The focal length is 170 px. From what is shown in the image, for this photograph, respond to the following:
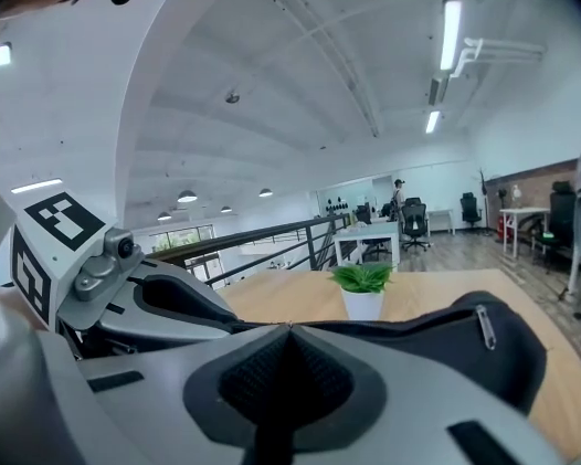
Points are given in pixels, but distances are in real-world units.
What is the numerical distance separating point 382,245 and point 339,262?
5.764 ft

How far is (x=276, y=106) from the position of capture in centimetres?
335.5

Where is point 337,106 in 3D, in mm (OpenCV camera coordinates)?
(1139, -3112, 3530)

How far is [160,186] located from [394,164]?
25.556 feet

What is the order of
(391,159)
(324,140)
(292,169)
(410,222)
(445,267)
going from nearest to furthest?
(445,267) < (410,222) < (391,159) < (324,140) < (292,169)

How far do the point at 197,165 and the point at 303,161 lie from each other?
3.676m

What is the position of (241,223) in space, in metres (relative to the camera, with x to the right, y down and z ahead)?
(-1.905, -0.357, 6.332)

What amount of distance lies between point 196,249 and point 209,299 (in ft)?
2.733

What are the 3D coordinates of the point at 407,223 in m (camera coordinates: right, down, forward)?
(2.496, -0.223, 3.163)

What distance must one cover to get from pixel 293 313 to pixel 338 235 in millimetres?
1793

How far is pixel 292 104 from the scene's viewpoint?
3349 mm

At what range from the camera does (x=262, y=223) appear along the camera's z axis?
244.68 inches

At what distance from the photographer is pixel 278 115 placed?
370.2 centimetres

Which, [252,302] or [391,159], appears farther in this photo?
[391,159]

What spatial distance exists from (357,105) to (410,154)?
2556 mm

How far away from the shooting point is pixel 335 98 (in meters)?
3.226

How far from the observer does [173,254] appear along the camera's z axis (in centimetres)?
74.6

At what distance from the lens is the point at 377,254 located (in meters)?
3.224

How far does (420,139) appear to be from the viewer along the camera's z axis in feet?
13.198

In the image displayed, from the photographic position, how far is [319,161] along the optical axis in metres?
5.842

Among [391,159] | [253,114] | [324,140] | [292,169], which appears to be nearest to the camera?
[253,114]

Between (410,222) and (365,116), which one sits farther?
(365,116)

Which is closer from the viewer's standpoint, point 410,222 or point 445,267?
point 445,267
